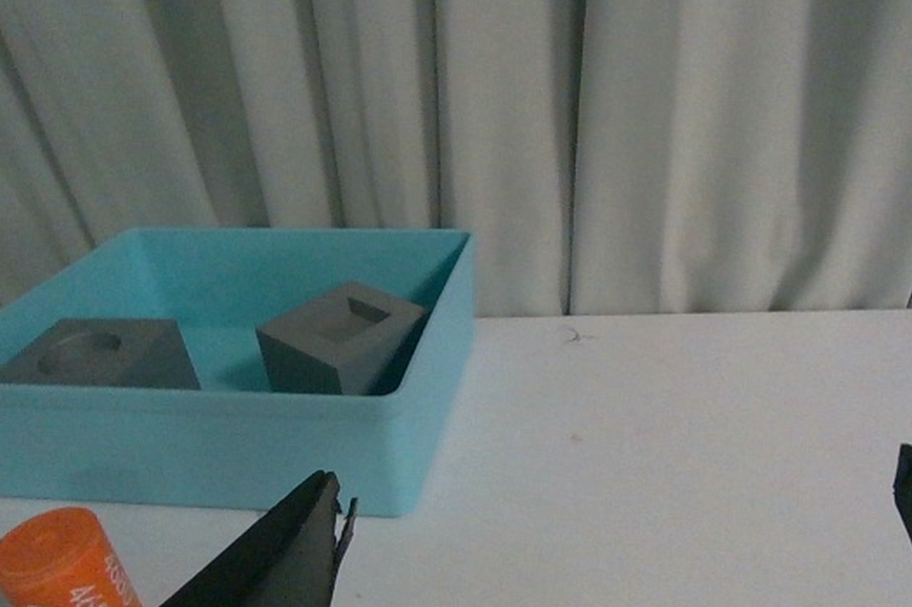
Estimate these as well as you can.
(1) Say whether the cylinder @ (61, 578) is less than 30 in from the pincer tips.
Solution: yes
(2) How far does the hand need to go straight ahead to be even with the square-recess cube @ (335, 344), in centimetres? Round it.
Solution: 32 cm
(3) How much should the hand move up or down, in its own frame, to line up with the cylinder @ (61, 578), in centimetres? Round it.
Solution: down 20 cm
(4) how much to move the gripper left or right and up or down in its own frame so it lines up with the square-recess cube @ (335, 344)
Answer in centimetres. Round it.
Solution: left 15 cm, down 18 cm
